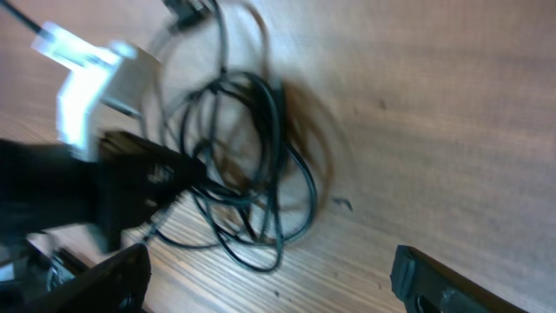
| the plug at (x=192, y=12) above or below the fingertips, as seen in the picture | above |
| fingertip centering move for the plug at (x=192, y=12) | 8 centimetres left, 8 centimetres up |
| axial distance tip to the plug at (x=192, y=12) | 24 centimetres |
